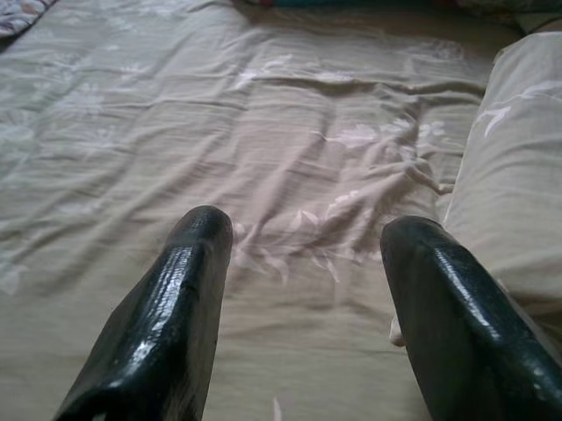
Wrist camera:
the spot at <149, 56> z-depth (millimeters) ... 638
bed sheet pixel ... <262, 132>
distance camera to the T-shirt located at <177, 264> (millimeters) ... No T-shirt visible
